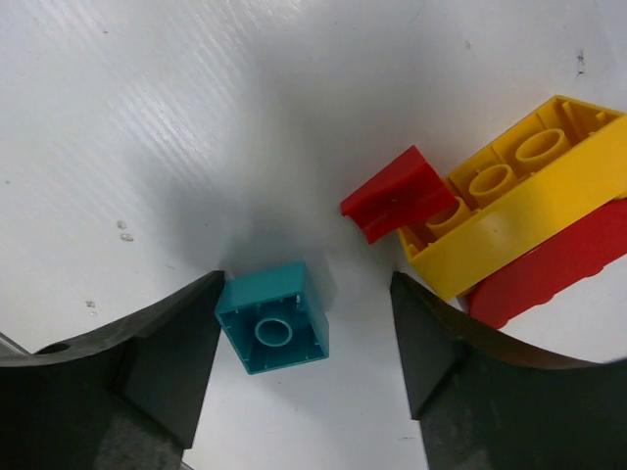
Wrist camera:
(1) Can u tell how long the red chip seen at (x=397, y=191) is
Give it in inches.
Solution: 1.2in
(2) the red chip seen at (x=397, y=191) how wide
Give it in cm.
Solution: 2.0cm
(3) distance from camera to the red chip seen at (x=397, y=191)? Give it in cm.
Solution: 11.7cm
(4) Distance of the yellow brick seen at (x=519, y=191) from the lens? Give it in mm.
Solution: 97mm
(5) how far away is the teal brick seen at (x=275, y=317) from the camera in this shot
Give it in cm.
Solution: 12.9cm
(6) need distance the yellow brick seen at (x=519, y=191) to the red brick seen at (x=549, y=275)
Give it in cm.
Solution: 3.0cm
